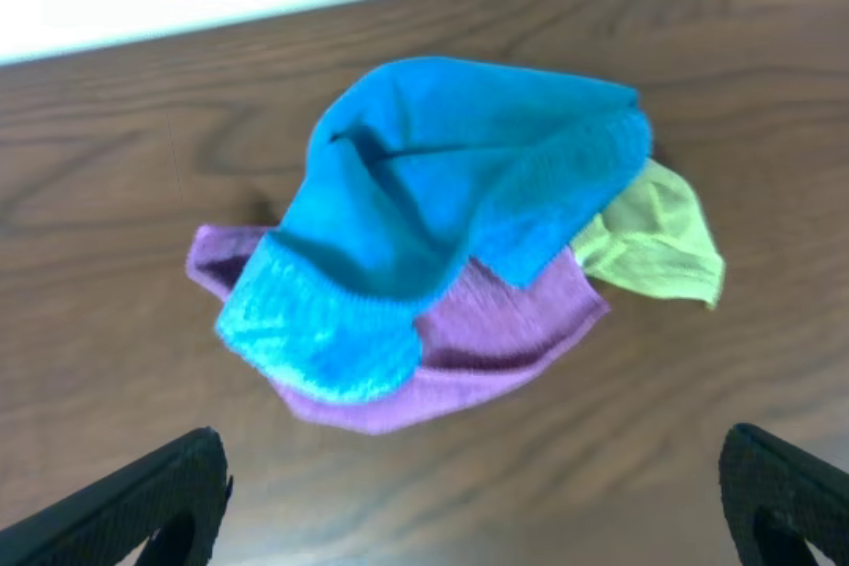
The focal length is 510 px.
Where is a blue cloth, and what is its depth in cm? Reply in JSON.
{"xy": [474, 156], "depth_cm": 26.0}
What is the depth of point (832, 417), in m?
0.31
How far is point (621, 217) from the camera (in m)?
0.28
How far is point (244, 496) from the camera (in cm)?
29.3
